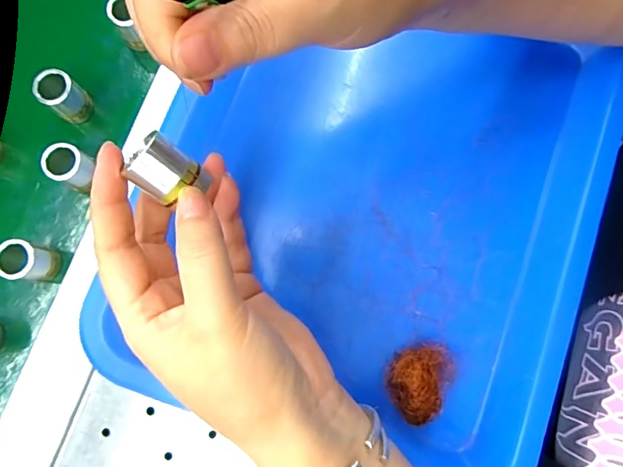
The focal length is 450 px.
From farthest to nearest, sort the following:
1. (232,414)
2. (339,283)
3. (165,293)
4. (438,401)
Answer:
(339,283)
(438,401)
(165,293)
(232,414)

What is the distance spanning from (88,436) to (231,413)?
0.146 meters

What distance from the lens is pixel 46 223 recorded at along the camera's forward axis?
28.8cm

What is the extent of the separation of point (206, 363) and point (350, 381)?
0.391 ft

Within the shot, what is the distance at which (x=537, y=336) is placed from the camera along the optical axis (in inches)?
10.92

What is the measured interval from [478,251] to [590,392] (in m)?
0.098

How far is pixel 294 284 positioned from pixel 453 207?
114mm

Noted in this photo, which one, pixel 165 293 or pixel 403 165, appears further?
pixel 403 165

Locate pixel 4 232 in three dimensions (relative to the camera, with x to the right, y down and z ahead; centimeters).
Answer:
(-19.7, -0.1, 28.6)

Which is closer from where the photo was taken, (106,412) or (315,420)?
(315,420)

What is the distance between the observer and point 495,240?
28.6 cm

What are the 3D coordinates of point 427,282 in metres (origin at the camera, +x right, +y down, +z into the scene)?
(0.071, 0.030, 0.275)

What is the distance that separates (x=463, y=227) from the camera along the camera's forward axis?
0.285 meters

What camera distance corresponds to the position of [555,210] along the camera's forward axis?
291 mm

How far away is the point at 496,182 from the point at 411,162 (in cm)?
5.7

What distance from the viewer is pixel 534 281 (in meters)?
0.286

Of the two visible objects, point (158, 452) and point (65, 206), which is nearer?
point (158, 452)

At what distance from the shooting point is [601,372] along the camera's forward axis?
0.213 m

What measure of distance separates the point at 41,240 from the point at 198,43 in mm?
219

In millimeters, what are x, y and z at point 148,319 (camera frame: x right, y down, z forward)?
(-67, 35, 183)

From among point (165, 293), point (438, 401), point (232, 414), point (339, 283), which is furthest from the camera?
point (339, 283)

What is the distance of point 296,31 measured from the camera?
141 mm

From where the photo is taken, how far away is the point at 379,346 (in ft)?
0.880
